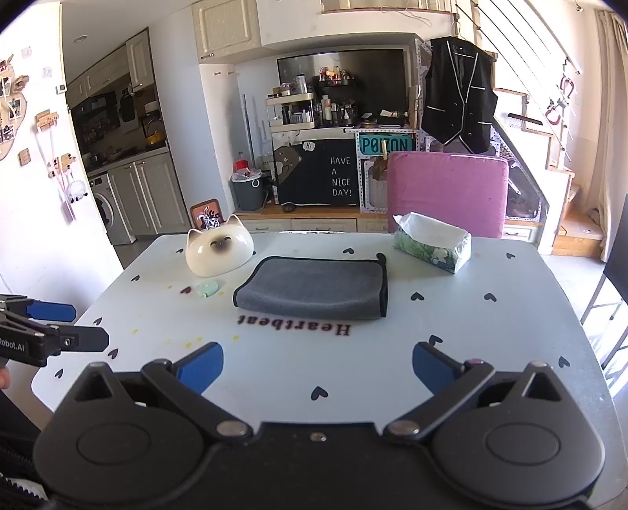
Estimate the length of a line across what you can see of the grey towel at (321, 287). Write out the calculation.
True size ~ 30.2 cm
Opposite edges: (235, 290), (387, 285)
Apparent size = sqrt((387 - 235)**2 + (290 - 285)**2) = 152 px
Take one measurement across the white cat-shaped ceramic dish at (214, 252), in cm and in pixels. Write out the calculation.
True size ~ 11.2 cm
Opposite edges: (211, 228), (227, 271)
Apparent size = sqrt((227 - 211)**2 + (271 - 228)**2) = 46 px
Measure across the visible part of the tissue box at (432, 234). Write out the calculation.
True size ~ 9.7 cm
Opposite edges: (422, 260), (438, 220)
Apparent size = sqrt((438 - 422)**2 + (260 - 220)**2) = 43 px
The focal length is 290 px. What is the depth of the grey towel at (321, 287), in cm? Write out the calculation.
Depth = focal length * true size / apparent size = 290 * 30.2 / 152 = 57.6 cm
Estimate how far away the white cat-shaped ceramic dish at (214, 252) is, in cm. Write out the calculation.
Depth = focal length * true size / apparent size = 290 * 11.2 / 46 = 70.6 cm
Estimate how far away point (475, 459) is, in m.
0.04
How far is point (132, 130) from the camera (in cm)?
233.5
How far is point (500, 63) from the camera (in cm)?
116.3
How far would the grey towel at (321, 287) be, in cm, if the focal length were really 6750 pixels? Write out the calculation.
Depth = focal length * true size / apparent size = 6750 * 30.2 / 152 = 1341.1 cm
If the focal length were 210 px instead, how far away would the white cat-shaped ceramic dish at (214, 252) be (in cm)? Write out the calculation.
Depth = focal length * true size / apparent size = 210 * 11.2 / 46 = 51.1 cm
